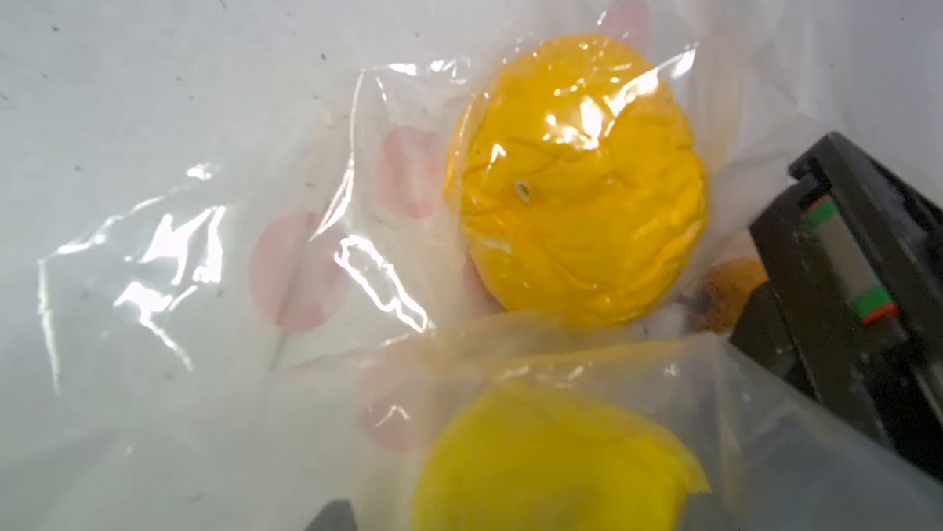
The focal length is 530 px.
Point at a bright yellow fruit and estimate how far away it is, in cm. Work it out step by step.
Pixel: (580, 189)
Edges: (535, 50), (622, 322)
Span in pixels = √((622 − 535)² + (322 − 50)²) = 286 px
Actual span ≈ 6.9 cm
Distance = focal length × actual span ÷ span in pixels = 530 × 6.9 ÷ 286 = 12.8 cm
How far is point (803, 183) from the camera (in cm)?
12.6
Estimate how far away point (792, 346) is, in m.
0.112
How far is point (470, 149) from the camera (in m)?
0.140
